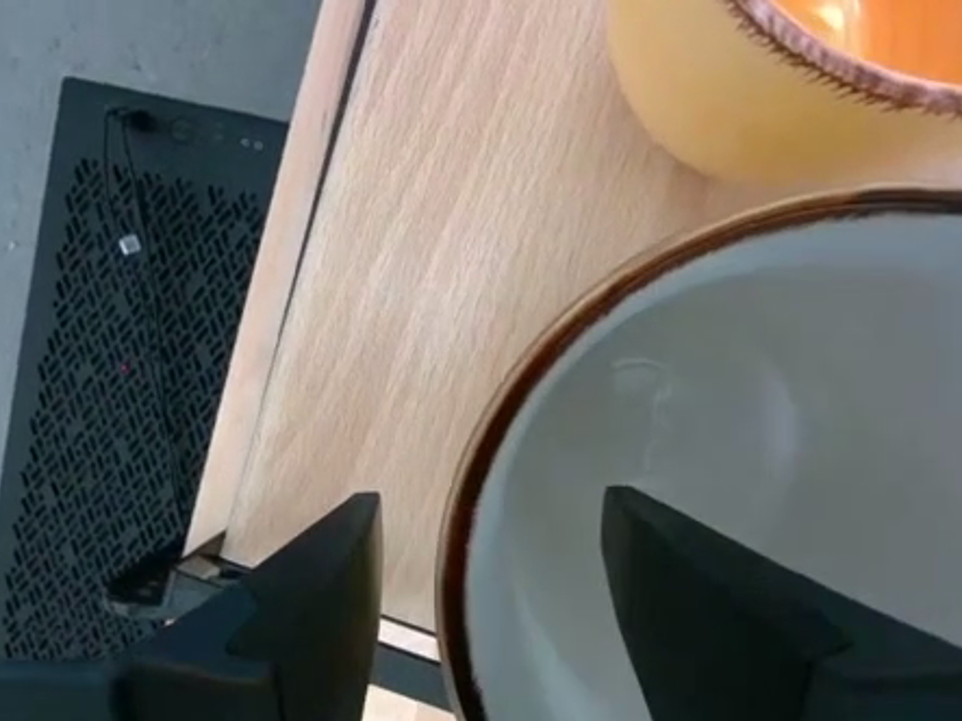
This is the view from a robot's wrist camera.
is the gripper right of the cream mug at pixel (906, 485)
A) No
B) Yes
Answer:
A)
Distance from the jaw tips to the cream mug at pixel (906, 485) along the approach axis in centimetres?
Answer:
2 centimeters
